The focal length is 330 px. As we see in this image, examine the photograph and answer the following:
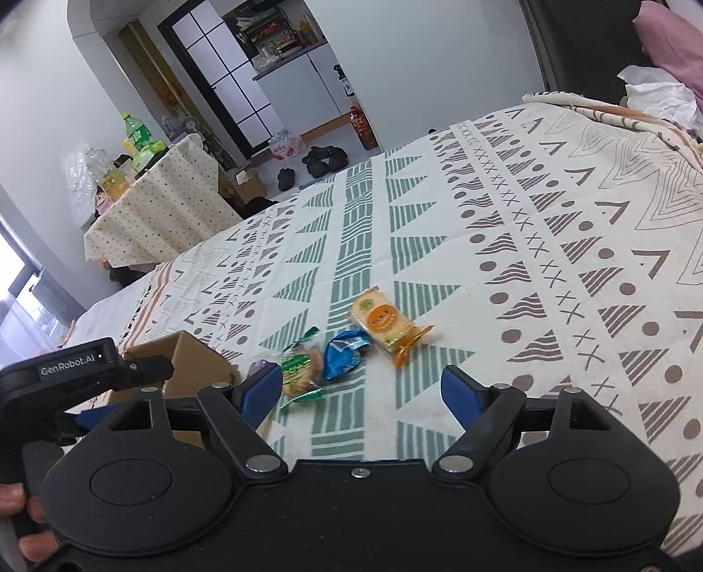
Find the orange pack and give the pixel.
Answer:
[387,326]

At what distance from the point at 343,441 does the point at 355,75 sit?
1.528 metres

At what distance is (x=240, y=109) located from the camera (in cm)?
282.8

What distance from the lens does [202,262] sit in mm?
710

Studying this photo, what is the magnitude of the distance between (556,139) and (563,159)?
0.187 ft

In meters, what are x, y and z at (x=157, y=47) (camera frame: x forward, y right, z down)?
(2.146, -2.056, -2.455)

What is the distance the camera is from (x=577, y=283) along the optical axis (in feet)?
0.821

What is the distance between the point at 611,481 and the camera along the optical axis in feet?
0.132

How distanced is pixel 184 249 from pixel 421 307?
92.1 cm

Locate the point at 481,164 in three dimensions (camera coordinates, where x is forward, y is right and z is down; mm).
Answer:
(443, 182, -186)

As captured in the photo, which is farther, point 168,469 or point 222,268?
point 222,268

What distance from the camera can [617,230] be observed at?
255 mm

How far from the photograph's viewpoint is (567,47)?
391mm

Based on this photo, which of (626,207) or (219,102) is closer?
(626,207)

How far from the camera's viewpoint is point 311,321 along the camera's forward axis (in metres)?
0.385

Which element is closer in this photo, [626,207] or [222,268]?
[626,207]

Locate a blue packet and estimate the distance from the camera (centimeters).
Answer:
(345,359), 29.9 centimeters

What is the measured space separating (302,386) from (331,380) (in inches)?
1.29

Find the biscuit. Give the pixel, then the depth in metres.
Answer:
(301,368), 0.300 metres

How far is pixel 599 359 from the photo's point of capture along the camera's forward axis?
19.7cm
